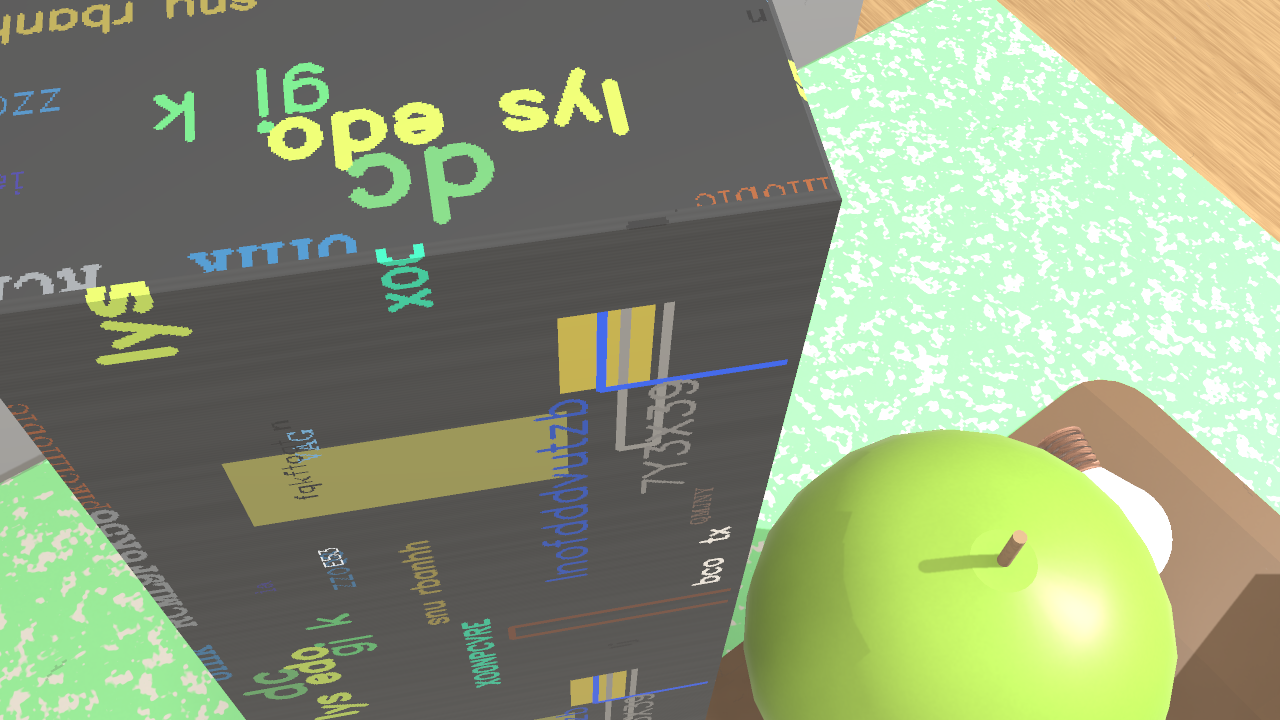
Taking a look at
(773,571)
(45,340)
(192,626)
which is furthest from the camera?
(773,571)

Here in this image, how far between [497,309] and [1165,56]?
1.33 m

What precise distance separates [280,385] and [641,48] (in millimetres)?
46

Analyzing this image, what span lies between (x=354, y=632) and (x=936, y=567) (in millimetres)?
106

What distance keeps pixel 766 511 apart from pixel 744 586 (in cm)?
2.1

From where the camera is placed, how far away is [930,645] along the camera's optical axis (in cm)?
22.5

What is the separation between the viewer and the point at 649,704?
23.0cm

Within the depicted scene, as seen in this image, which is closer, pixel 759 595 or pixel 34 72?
pixel 34 72

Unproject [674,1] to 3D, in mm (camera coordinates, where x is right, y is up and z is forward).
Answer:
(3, 34, 125)

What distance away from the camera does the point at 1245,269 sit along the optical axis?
14.28 inches

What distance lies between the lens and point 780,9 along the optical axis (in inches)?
18.30

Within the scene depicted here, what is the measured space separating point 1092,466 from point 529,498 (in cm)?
19.6

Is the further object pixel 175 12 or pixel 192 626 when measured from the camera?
pixel 192 626

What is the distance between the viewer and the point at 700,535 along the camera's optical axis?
170 millimetres

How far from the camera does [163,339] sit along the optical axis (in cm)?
11.1

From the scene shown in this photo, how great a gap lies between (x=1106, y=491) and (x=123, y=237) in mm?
245

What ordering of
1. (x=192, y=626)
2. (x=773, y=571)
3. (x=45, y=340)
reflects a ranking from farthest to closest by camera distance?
(x=773, y=571)
(x=192, y=626)
(x=45, y=340)

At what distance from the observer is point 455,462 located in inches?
5.52

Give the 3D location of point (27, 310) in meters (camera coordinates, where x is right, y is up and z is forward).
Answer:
(-0.049, 0.004, 0.105)

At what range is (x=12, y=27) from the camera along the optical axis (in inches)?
4.72

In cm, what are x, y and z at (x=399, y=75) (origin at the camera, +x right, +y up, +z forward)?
(-2.2, 2.6, 11.8)

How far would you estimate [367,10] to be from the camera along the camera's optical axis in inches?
4.82
